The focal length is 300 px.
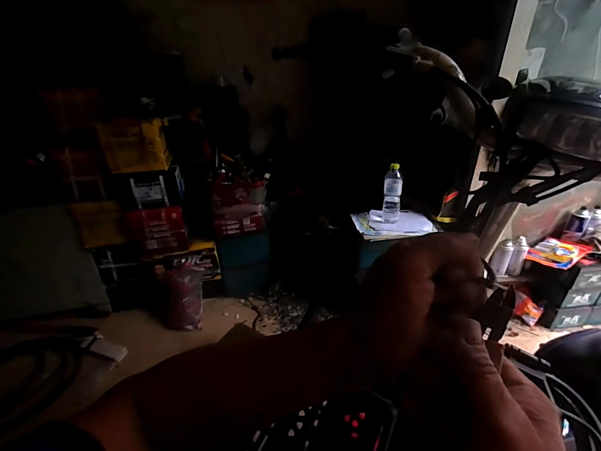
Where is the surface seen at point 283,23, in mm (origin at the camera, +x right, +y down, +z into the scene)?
(-81, -990, 1489)

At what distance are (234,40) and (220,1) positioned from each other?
0.576ft

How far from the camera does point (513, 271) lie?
1.26 metres

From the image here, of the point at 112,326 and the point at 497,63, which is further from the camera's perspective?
the point at 112,326

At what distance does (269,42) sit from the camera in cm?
150.7

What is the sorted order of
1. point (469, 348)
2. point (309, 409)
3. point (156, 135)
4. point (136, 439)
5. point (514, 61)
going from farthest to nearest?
point (156, 135), point (514, 61), point (309, 409), point (136, 439), point (469, 348)

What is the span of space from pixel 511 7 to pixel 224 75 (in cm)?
117.0

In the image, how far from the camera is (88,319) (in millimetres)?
1250

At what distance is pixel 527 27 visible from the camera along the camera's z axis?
35.66 inches

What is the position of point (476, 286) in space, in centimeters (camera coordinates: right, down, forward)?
(13.7, 4.7, 23.6)

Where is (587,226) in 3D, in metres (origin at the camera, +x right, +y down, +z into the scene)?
(1.142, 0.003, 1.209)

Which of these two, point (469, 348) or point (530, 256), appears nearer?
point (469, 348)

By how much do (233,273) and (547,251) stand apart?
1.30 metres

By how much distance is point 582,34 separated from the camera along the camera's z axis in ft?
3.06

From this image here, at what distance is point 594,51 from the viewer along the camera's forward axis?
0.95 m

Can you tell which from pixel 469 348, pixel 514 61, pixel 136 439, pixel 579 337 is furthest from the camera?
pixel 514 61

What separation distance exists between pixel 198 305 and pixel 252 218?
430 mm

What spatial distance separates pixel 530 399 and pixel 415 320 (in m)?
0.08

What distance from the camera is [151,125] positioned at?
1.07m

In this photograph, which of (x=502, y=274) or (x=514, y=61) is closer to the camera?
(x=514, y=61)

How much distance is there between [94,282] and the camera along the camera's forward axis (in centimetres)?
123.9

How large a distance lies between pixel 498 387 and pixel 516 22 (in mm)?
1118

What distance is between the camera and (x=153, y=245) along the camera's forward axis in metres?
1.21
